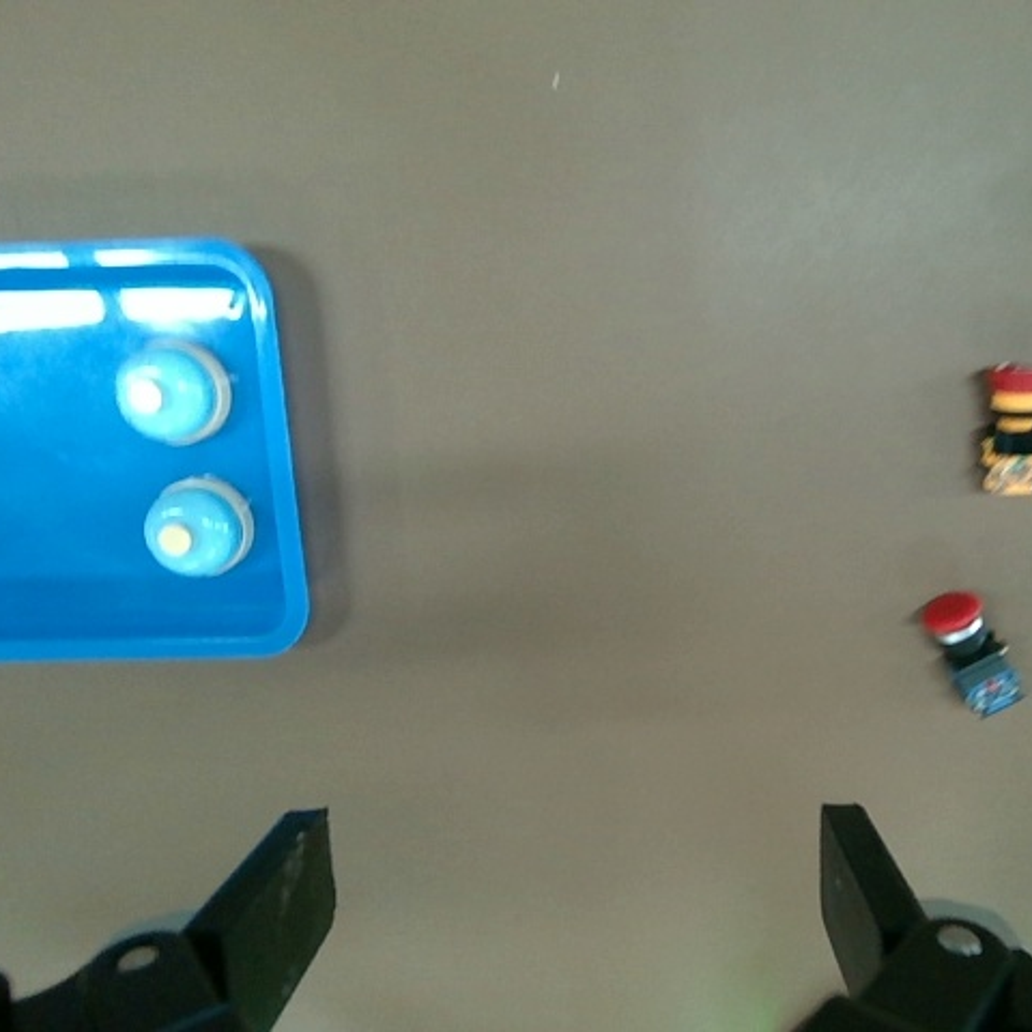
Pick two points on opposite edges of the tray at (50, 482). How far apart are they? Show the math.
Actual span ≈ 26.6 cm
Opposite edges: (118, 241), (123, 656)
Apparent span = √((123 − 118)² + (656 − 241)²) = 415 px
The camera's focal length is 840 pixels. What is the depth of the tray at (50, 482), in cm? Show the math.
Depth = focal length × actual span / apparent span = 840 × 26.6 / 415 = 53.8 cm
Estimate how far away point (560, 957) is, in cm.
62.7
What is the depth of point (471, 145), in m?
0.500
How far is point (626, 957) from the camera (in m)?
0.625
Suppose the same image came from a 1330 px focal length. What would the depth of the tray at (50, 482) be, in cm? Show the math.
Depth = focal length × actual span / apparent span = 1330 × 26.6 / 415 = 85.2 cm
